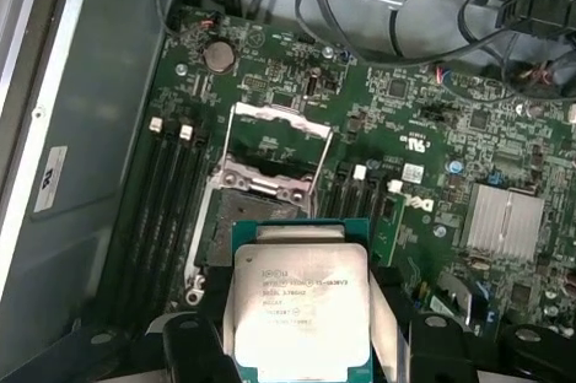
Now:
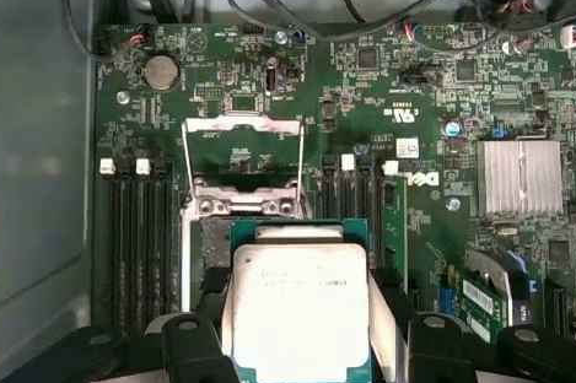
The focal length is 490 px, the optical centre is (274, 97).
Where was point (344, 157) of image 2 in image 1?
[357, 168]
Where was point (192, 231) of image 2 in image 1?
[212, 197]
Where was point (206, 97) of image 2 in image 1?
[252, 87]
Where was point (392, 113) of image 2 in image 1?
[407, 140]
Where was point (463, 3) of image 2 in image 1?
[492, 61]
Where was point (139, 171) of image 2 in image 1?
[182, 135]
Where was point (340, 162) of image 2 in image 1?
[353, 171]
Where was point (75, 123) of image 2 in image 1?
[139, 82]
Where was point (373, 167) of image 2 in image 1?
[380, 182]
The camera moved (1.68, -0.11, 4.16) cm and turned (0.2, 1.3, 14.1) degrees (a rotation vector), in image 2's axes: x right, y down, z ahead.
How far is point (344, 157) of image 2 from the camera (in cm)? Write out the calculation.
In image 1: (357, 168)
Lens distortion: small
Corrected for the turn = (357, 168) rotated by (-0.2, -1.3, -14.1) degrees = (361, 149)
Disparity in x = 361 - 344 = 17 px
Pixels from centre = 361 - 274 = 87 px
Depth = (focal length * move right - pixels from centre * move ahead) / disparity = (490 * 1.68 - 87 * 4.16) / 17 = (823.2 - 361.92) / 17 = 461.28 / 17 = 27.1 cm
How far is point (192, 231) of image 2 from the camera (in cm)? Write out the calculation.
In image 1: (212, 197)
Lens distortion: small
Corrected for the turn = (212, 197) rotated by (-0.2, -1.3, -14.1) degrees = (227, 213)
Disparity in x = 227 - 192 = 35 px
Pixels from centre = 227 - 274 = -47 px
Depth = (focal length * move right - pixels from centre * move ahead) / disparity = (490 * 1.68 - (-47) * 4.16) / 35 = (823.2 - (-195.52)) / 35 = 1018.72 / 35 = 29.1 cm
